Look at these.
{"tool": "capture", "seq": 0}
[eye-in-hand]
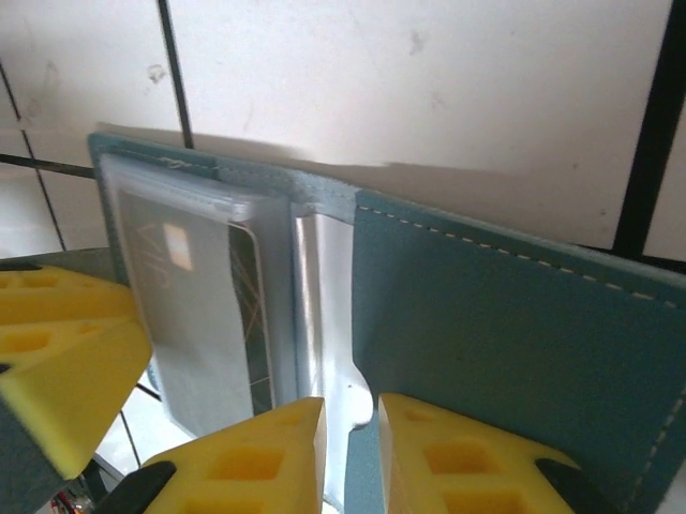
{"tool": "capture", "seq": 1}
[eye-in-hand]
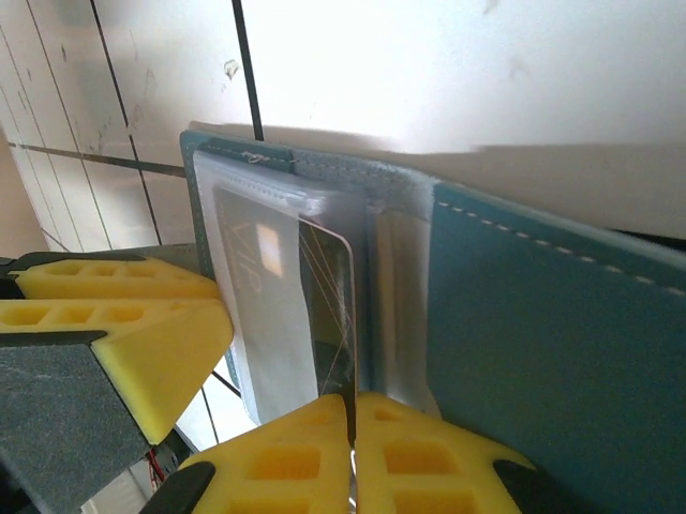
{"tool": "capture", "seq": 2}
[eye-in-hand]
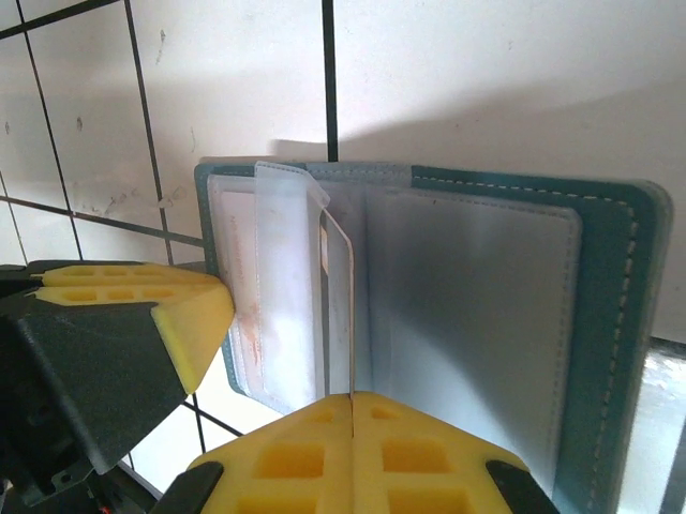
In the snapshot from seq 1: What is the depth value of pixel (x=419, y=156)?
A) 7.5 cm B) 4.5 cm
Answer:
A
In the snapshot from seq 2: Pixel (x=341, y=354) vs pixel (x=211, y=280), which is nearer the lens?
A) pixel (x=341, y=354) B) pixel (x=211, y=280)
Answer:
A
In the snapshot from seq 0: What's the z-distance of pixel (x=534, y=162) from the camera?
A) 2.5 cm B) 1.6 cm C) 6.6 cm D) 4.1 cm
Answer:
C
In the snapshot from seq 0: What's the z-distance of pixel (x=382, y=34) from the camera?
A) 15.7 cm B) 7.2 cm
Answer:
B
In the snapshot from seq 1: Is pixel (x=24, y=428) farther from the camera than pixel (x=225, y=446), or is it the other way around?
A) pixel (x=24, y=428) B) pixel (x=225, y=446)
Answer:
A
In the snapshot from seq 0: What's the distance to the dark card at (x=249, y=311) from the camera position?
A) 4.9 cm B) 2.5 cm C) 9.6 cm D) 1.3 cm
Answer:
C
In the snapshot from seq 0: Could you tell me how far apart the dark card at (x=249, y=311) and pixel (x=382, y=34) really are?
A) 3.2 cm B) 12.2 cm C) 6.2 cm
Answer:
C
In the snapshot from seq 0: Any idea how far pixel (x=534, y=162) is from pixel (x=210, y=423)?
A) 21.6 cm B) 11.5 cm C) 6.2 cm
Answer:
B
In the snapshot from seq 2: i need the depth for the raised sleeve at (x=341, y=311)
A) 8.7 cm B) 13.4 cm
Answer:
B
